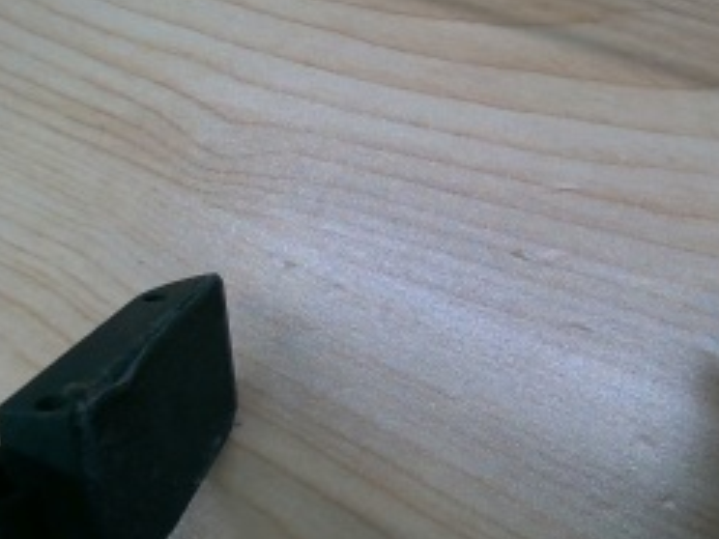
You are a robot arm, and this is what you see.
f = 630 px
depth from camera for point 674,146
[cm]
11.7 centimeters.
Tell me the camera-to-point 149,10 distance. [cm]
15.0 centimeters.
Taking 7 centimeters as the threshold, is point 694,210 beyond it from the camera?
Yes.
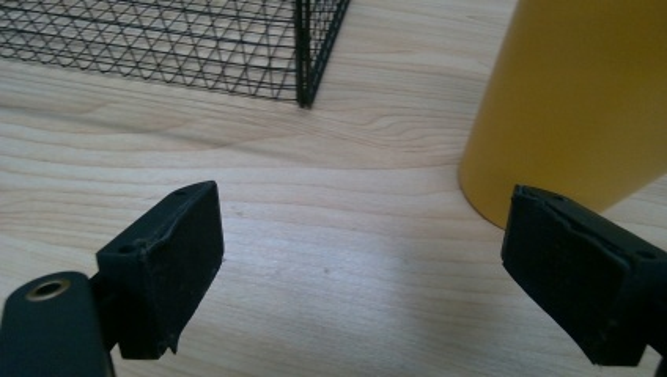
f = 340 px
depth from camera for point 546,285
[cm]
7.6 centimeters.
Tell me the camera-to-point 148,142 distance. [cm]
17.4 centimeters.
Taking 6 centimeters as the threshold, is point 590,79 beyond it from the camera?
Yes.
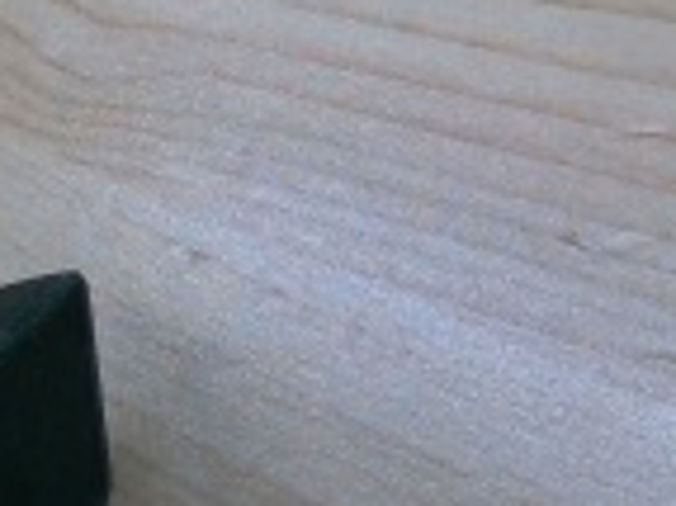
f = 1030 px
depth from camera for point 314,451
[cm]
10.2 centimeters.
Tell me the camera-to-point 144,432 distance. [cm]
10.5 centimeters.
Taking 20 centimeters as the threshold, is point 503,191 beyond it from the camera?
No.
